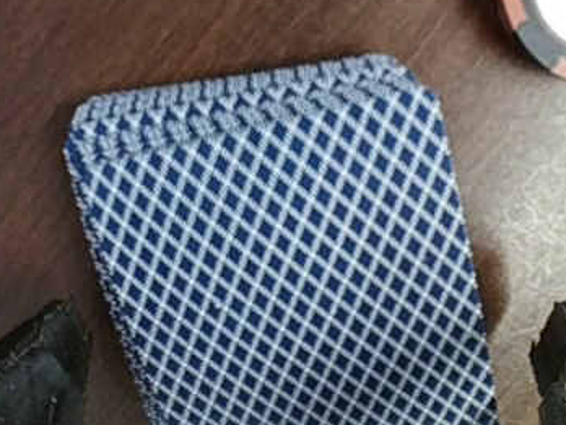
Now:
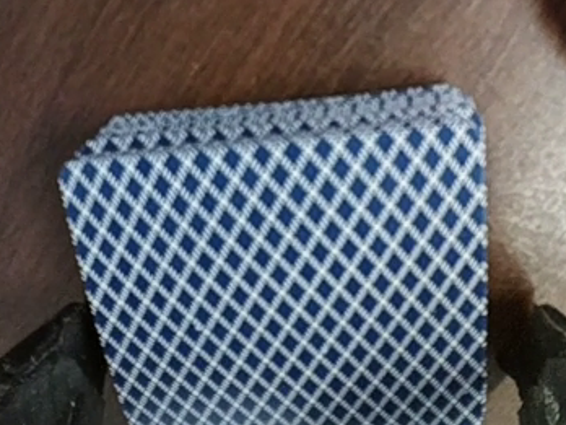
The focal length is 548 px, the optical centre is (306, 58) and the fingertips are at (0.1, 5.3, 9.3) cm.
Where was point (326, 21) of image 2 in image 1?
[277, 0]
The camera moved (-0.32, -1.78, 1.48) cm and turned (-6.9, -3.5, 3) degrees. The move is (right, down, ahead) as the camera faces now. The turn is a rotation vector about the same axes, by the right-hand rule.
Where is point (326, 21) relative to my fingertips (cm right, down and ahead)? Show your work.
Same point in image 1: (277, 0)
Lens distortion: small
With the camera's turn undone = (277, 0) rotated by (6.9, 3.5, -3) degrees = (305, -67)
Parallax in y = -67 - 21 = -88 px
Pixels from centre = -67 - 58 = -125 px
Depth = (focal length * move down - pixels from centre * move ahead) / parallax = (548 * (-1.78) - (-125) * 1.48) / (-88) = (-975.44 - (-185)) / (-88) = -790.44 / (-88) = 9.0 cm
Right of the camera = (x - centre x) * depth / focal length = (326 - 306) * 9.0 / 548 = 0.3 cm
Down from the camera = (y - centre y) * depth / focal length = (21 - 58) * 9.0 / 548 = -0.6 cm
Offset = (right, down, depth) - fingertips = (0.3, -0.6, 9.0) - (0.1, 5.3, 9.3) = (0.2, -5.9, -0.3) cm
Between the fingers? no
